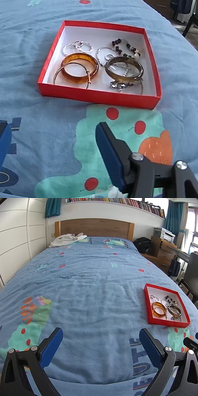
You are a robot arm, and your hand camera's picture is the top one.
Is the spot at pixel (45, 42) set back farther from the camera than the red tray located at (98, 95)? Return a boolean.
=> true
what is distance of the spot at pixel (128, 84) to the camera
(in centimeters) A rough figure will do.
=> 31 centimeters
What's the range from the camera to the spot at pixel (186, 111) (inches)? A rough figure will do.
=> 11 inches
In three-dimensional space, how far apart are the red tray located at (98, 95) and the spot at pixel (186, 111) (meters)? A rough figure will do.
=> 0.17 meters
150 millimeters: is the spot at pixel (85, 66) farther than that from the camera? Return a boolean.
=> true
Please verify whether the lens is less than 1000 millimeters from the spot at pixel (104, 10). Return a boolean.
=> true
